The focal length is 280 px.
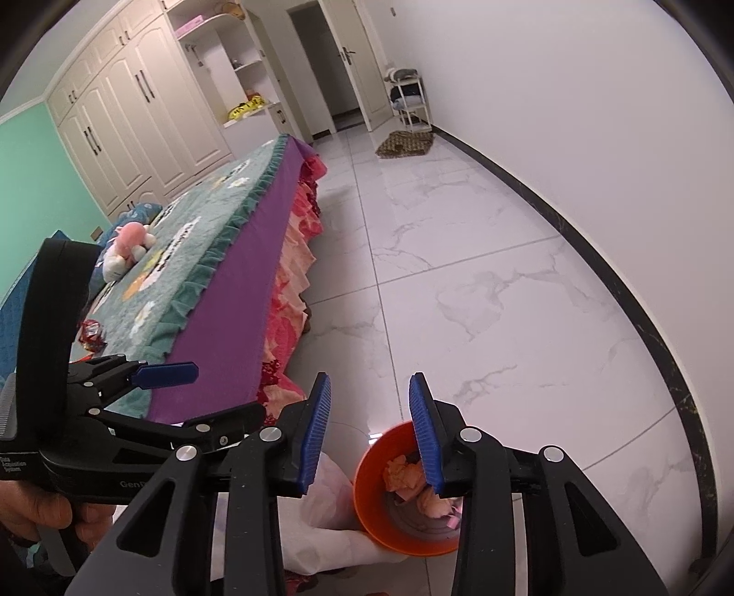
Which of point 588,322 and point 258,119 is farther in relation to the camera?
point 258,119

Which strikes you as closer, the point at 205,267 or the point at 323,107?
the point at 205,267

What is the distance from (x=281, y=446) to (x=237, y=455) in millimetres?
14

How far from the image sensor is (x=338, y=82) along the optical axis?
3.397 metres

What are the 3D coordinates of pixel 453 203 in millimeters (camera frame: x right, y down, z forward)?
(416, -518, 1250)

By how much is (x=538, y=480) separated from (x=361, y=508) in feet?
1.218

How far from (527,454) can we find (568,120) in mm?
1047

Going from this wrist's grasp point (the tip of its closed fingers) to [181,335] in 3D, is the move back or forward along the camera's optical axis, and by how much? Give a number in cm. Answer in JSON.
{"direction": "forward", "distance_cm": 21.0}

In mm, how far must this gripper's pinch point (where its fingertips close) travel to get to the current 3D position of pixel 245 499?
84

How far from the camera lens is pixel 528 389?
0.618 m

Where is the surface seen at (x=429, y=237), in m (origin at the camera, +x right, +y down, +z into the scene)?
(0.260, -0.302, 1.122)

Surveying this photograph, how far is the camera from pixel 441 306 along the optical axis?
2.881 ft

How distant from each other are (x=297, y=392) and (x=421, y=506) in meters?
0.370

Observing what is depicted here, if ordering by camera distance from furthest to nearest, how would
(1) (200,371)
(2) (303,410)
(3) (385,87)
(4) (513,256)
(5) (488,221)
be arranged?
(3) (385,87) → (5) (488,221) → (4) (513,256) → (1) (200,371) → (2) (303,410)

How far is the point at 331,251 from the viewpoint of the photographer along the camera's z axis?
125.6 centimetres

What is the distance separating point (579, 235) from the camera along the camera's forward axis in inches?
31.31

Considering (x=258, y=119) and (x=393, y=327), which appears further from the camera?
(x=258, y=119)

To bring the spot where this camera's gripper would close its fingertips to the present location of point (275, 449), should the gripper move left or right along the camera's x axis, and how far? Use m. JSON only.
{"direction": "left", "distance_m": 0.027}

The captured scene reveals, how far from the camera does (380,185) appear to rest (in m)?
1.582

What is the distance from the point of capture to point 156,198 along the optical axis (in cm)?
192.7

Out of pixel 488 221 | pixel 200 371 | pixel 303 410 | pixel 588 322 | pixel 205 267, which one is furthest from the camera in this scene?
pixel 488 221

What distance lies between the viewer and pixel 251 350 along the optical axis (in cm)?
47.8

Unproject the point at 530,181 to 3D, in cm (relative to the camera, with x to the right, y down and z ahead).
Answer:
(74.2, -58.4, 102.7)

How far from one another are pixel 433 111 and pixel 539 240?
1.653 meters

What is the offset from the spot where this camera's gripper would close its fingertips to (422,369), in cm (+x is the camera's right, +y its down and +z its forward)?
(15.2, 12.3, 62.7)

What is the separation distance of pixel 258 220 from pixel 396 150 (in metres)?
1.594

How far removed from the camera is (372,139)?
2402 millimetres
